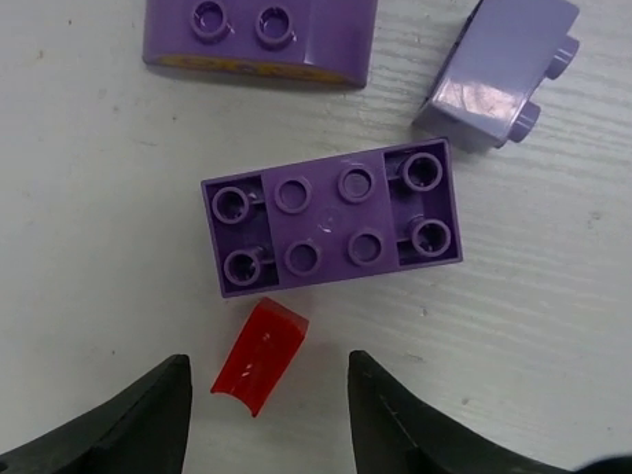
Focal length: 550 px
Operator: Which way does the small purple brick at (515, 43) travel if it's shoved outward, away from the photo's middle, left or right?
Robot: Right
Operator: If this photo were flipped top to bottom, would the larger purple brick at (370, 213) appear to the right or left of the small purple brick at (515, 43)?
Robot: Left
